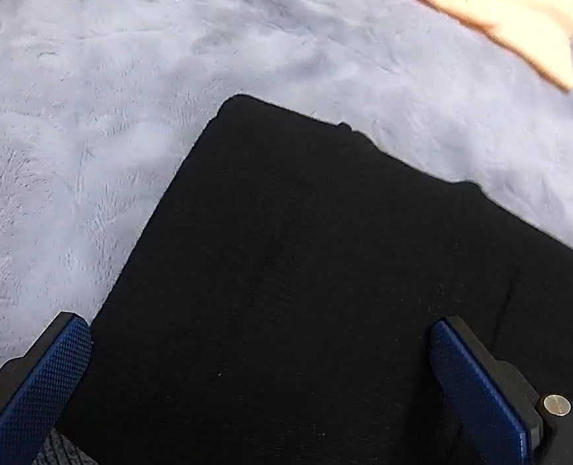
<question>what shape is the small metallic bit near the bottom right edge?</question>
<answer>round, like a disc</answer>
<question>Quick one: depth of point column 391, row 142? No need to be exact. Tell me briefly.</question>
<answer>17 centimeters, roughly.</answer>
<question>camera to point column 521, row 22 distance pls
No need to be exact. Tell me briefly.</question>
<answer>22 centimeters from the camera.</answer>
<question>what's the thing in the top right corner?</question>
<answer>It's a piece of soft-looking peach-orange material, mostly out of frame.</answer>
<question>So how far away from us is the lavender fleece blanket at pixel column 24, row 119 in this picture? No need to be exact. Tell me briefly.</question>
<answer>Maybe 14 centimeters.</answer>
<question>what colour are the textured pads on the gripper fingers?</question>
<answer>dark blue</answer>
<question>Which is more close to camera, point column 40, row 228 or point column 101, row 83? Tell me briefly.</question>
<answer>Point column 40, row 228, by the look of it.</answer>
